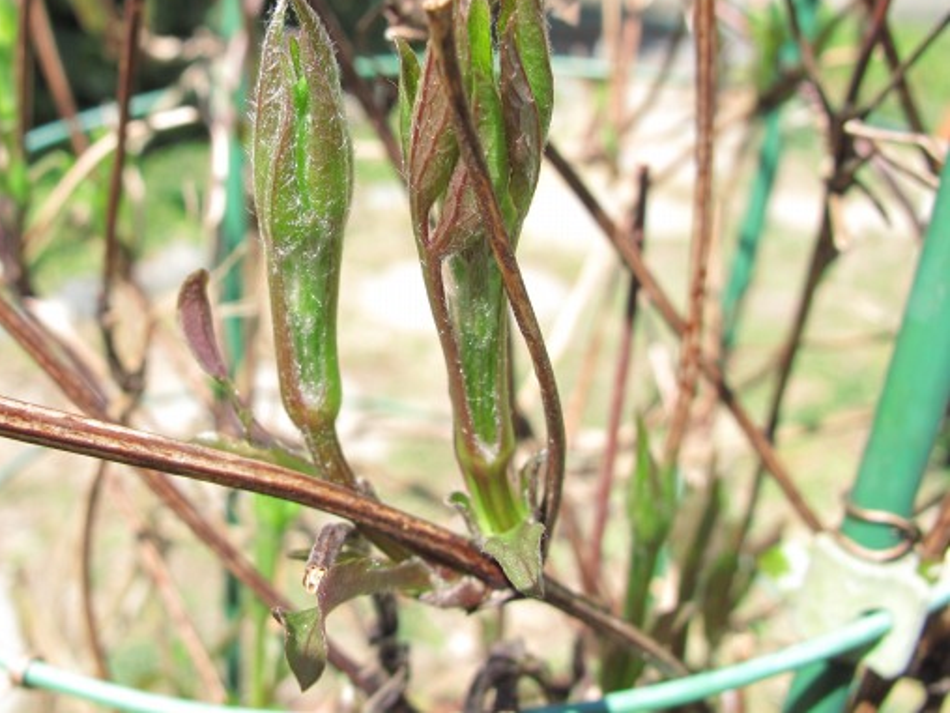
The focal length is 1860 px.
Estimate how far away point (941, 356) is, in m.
0.24
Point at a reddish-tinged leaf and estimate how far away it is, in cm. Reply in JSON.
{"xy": [201, 324], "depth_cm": 22.1}
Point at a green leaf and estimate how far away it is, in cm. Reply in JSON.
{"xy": [530, 12], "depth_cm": 19.0}
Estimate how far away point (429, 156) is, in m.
0.19
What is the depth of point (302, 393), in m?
0.21
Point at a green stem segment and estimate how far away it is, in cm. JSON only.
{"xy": [303, 218], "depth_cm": 20.4}
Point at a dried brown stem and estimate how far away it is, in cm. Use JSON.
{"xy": [266, 481], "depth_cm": 19.8}
